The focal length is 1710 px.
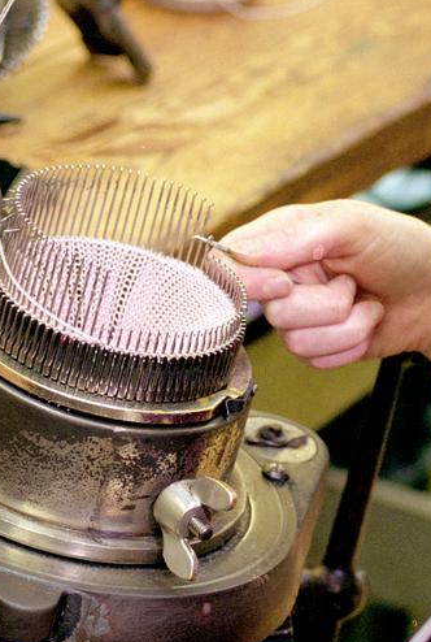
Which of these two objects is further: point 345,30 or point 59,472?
point 345,30

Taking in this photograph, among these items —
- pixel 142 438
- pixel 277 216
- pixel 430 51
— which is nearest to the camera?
pixel 142 438

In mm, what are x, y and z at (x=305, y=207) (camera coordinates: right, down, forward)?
(53, -66, 1004)

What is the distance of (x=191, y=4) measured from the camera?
5.52 ft

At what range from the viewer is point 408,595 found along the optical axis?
65.0 inches

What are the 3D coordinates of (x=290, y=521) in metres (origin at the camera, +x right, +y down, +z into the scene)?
(0.04, 0.10, 0.86)

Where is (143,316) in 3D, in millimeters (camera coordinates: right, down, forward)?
(-33, -2, 792)

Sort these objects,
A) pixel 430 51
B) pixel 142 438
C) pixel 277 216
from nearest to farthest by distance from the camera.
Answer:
pixel 142 438 → pixel 277 216 → pixel 430 51

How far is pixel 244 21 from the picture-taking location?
1.68 metres

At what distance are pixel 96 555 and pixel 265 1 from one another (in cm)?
104

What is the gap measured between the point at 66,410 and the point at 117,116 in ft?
2.32

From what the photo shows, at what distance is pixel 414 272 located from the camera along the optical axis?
1044mm

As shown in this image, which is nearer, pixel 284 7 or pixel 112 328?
pixel 112 328

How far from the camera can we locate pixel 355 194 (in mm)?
1473

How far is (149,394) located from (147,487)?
0.15ft

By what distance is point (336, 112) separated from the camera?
1.47m

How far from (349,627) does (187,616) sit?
0.37m

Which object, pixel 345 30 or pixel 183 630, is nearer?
pixel 183 630

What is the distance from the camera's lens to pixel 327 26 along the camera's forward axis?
66.0 inches

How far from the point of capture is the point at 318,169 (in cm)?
138

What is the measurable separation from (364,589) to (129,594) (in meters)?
0.36

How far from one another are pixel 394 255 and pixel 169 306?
0.85 ft

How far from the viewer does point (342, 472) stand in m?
1.71
